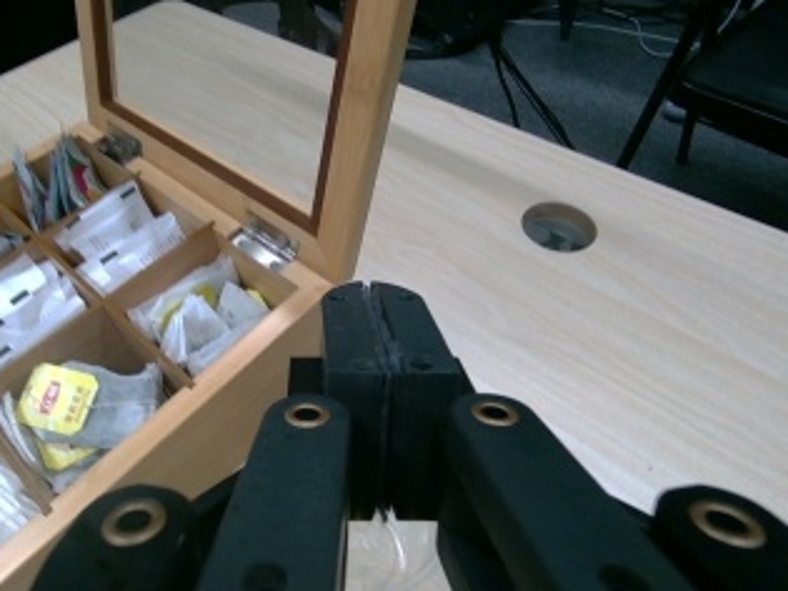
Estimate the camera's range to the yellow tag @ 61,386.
about 25 centimetres

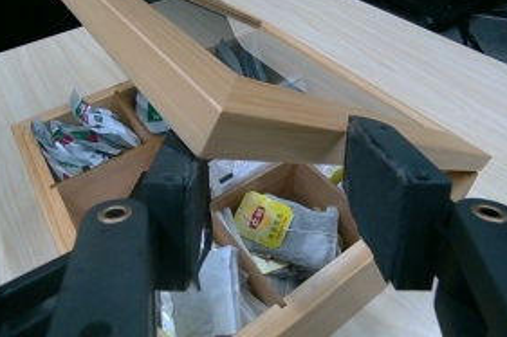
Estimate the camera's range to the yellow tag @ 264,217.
about 24 centimetres

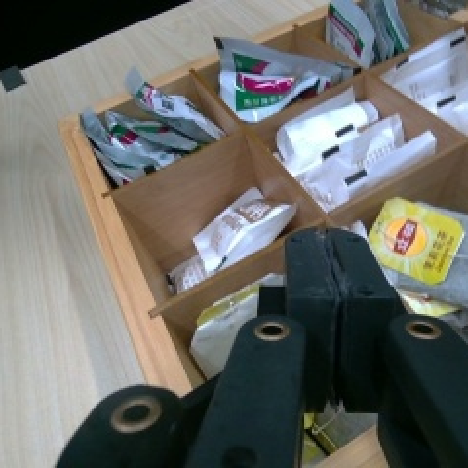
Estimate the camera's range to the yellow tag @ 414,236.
about 16 centimetres

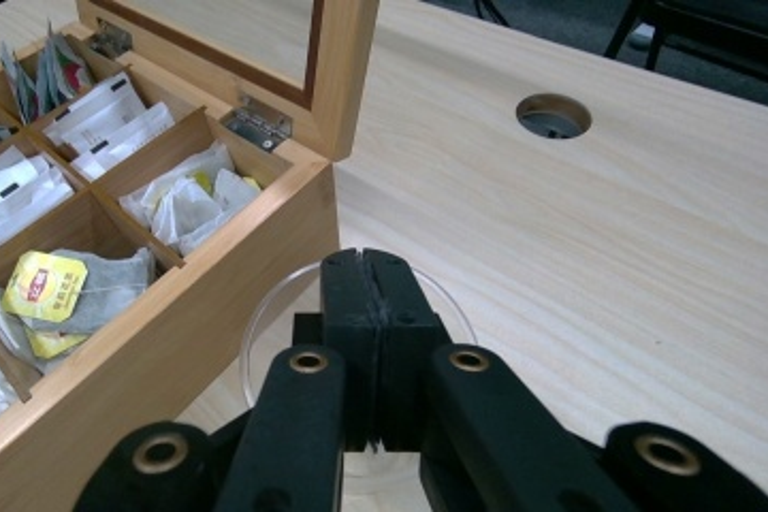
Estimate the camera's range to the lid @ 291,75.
about 22 centimetres

